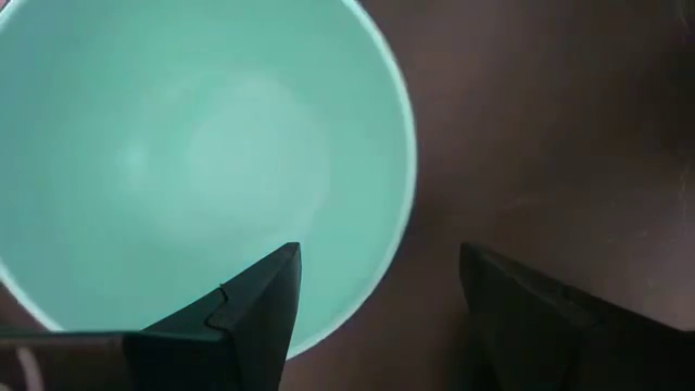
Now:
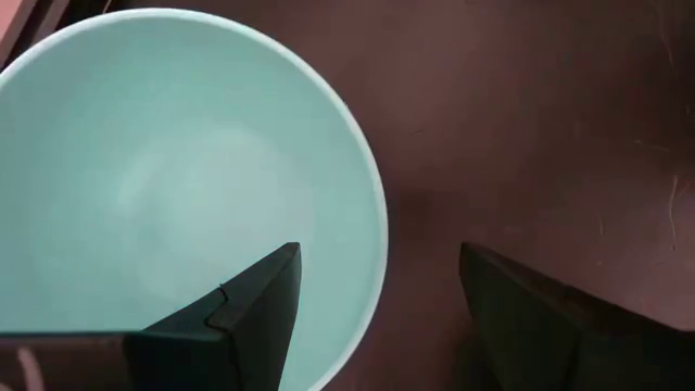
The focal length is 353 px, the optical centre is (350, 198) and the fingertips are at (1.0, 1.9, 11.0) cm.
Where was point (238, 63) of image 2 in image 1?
[264, 1]
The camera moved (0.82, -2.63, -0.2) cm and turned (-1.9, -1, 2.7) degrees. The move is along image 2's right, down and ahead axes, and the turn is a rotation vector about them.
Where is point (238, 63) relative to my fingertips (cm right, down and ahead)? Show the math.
In image 1: (264, 1)
Lens distortion: small
Corrected for the turn = (264, 1) rotated by (1.9, 1, -2.7) degrees = (259, -10)
Disparity in y = -10 - 63 = -73 px
Pixels from centre = -10 - 198 = -208 px
Depth = (focal length * move down - pixels from centre * move ahead) / disparity = (353 * (-2.63) - (-208) * (-0.2)) / (-73) = (-928.39 - 41.6) / (-73) = -969.99 / (-73) = 13.3 cm
Right of the camera = (x - centre x) * depth / focal length = (238 - 350) * 13.3 / 353 = -4.2 cm
Down from the camera = (y - centre y) * depth / focal length = (63 - 198) * 13.3 / 353 = -5.1 cm
Offset = (right, down, depth) - fingertips = (-4.2, -5.1, 13.3) - (1.0, 1.9, 11.0) = (-5.2, -7.0, 2.3) cm
Between the fingers? no
